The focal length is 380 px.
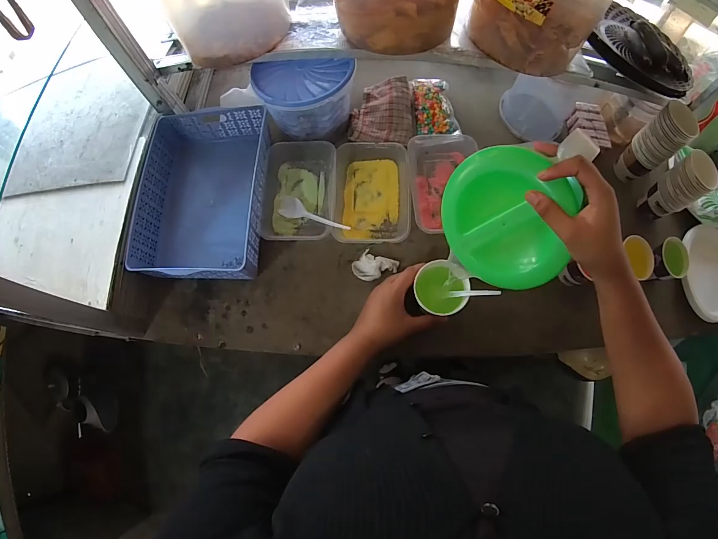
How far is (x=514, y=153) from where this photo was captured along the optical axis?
35.2cm

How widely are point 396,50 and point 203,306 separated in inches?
19.54

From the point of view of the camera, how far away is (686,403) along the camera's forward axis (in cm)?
26.5

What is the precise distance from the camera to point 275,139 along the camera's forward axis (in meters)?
0.652

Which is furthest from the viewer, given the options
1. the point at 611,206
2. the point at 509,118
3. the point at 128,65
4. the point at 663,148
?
the point at 509,118

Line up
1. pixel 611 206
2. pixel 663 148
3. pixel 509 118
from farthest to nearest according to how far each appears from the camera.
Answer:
pixel 509 118, pixel 663 148, pixel 611 206

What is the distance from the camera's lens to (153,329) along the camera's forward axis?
1.893 ft

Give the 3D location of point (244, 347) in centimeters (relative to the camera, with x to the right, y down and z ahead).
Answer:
(-18.3, 12.4, 57.2)

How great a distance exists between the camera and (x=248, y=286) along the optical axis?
0.591 metres

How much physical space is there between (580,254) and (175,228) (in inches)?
24.32

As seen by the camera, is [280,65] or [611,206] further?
[280,65]

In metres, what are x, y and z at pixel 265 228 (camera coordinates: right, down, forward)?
(-0.154, -0.067, 0.606)

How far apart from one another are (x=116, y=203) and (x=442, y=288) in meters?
0.530

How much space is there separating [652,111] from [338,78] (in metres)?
0.638

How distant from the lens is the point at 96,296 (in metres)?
0.482

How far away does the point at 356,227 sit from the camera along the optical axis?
612mm

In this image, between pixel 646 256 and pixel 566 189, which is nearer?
pixel 566 189

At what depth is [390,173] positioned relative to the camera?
2.063ft

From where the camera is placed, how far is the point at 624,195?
0.654 meters

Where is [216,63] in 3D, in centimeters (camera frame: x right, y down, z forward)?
(-21.4, -29.9, 46.6)

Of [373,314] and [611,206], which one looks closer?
[611,206]

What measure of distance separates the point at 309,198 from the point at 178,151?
0.918 feet

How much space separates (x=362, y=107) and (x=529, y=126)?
1.051 ft
